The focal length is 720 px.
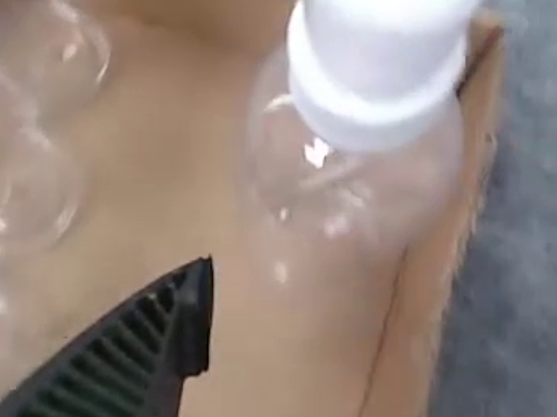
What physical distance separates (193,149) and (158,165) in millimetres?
12

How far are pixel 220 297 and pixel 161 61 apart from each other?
0.252ft

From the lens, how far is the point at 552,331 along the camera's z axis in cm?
20.9

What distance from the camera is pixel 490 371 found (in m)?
0.205

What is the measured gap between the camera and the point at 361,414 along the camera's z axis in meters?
0.196

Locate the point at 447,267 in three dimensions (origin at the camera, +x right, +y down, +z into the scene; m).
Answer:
(0.037, 0.013, 0.159)

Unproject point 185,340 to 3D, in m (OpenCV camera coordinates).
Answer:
(-0.015, 0.021, 0.117)

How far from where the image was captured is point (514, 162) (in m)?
0.224

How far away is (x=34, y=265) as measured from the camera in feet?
0.681

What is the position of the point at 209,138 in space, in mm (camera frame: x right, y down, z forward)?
(-21, -21, 220)

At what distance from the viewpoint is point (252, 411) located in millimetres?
199

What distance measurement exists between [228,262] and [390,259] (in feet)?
0.154

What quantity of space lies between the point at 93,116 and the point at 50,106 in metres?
0.013

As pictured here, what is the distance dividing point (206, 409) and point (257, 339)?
0.023 m

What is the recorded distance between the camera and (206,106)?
0.223m

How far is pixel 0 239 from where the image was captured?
0.210 metres

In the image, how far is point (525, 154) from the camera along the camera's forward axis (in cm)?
22.5

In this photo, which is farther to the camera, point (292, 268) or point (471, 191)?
point (292, 268)

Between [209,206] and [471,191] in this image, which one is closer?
[471,191]

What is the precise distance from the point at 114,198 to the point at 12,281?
3.6 centimetres

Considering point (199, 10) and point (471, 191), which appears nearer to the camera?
point (471, 191)
